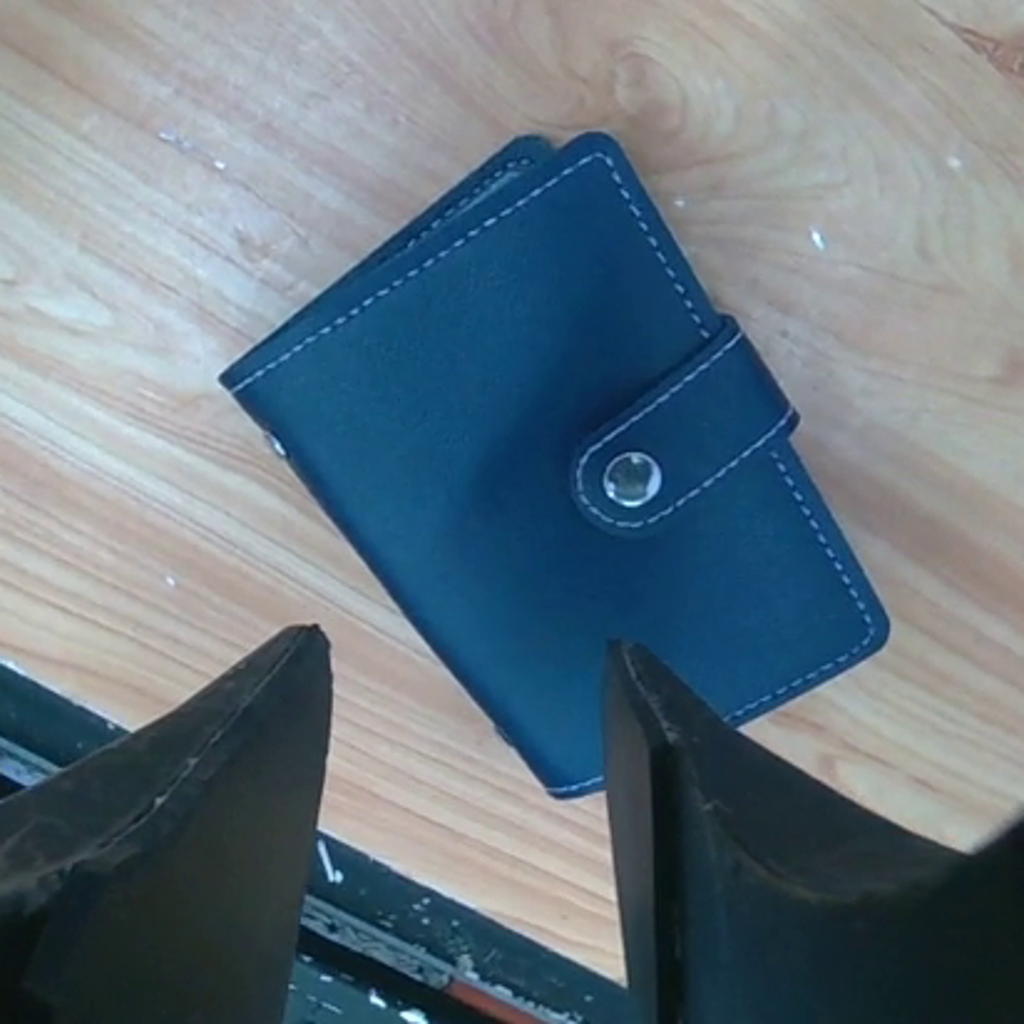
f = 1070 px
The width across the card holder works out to 10.7 centimetres.
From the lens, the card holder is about 18.4 centimetres away.
